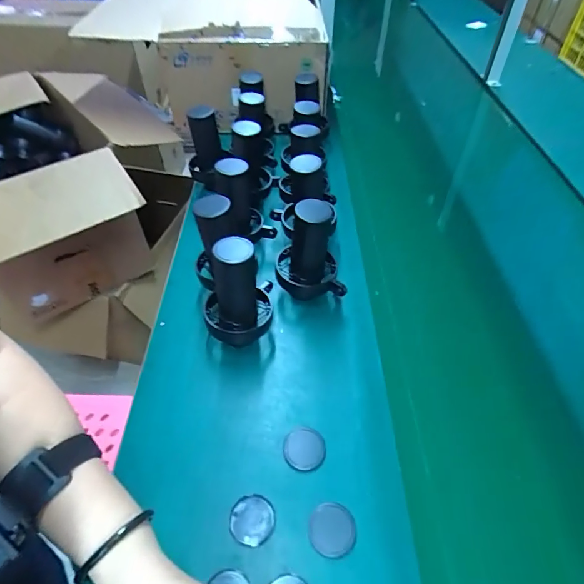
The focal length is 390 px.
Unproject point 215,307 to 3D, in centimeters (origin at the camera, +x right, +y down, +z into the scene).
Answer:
(-11.3, 2.3, 58.4)

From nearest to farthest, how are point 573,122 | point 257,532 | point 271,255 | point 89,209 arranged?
point 257,532, point 271,255, point 89,209, point 573,122

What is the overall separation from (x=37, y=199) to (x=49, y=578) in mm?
706

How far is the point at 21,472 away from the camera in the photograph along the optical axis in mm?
277

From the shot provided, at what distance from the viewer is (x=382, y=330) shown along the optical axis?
1.252 m

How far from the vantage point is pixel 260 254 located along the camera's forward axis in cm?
74.1

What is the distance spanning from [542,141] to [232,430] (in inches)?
53.66

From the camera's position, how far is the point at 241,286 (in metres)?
0.600

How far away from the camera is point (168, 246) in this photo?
1.189 m

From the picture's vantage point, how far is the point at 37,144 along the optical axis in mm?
1162

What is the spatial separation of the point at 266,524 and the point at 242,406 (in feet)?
0.506

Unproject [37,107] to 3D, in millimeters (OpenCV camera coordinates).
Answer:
(-748, -542, 1160)

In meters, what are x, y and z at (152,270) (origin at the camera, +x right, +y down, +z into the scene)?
(-0.422, -0.065, 1.196)

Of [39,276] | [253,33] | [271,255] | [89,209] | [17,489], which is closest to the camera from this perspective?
[17,489]

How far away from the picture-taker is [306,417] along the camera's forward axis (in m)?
0.515

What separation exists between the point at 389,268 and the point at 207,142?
0.756 m

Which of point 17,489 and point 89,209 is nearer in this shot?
point 17,489

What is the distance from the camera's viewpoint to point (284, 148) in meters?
0.904

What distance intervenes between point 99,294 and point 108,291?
26 millimetres

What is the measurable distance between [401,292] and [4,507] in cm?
114.4

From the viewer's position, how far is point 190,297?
0.663 meters

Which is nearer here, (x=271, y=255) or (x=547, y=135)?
(x=271, y=255)

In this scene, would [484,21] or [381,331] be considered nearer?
[381,331]
